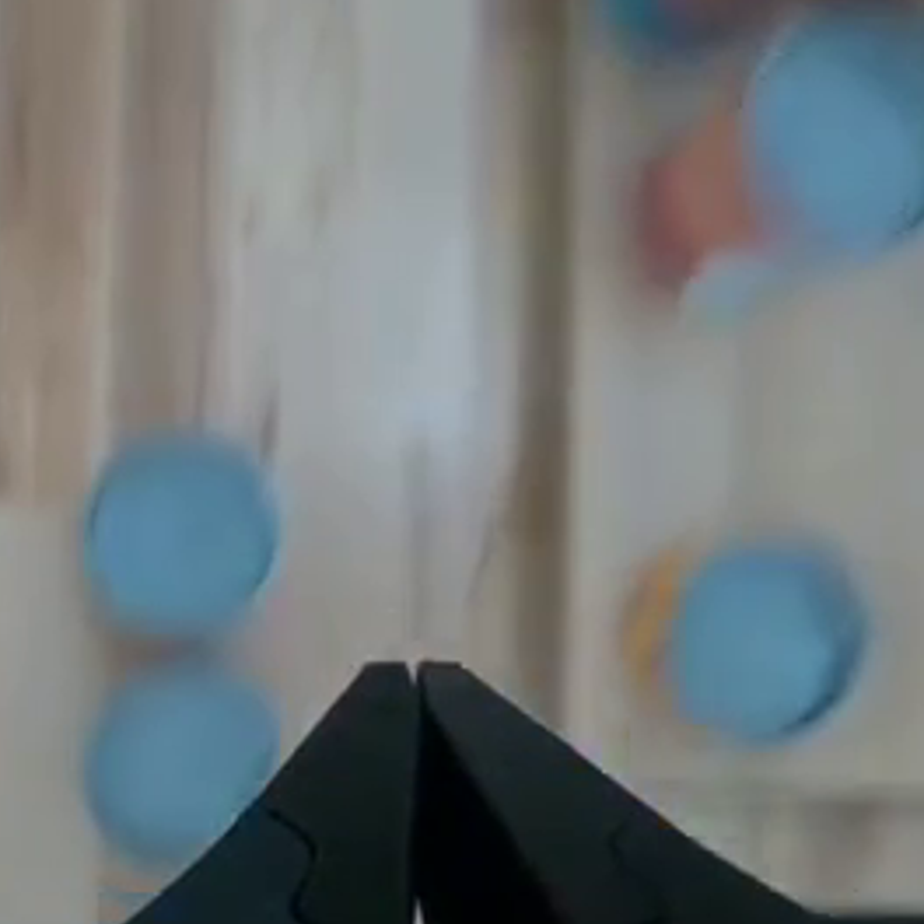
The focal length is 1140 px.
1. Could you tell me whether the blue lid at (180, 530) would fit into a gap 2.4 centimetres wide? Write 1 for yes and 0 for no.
0
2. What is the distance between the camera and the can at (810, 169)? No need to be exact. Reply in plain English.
Roughly 30 centimetres from the viewpoint.
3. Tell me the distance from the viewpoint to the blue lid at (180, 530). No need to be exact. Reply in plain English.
Estimated at 36 centimetres.
